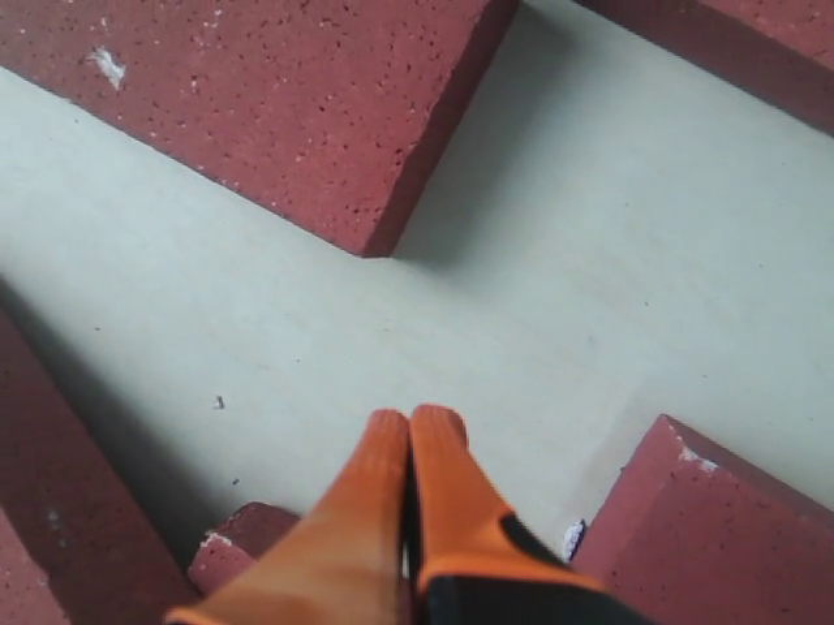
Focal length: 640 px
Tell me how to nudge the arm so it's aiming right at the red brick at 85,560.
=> Left 112 mm; down 96 mm.
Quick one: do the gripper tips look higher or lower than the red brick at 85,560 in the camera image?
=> Higher.
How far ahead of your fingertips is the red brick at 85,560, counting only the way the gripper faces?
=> ~77 mm.
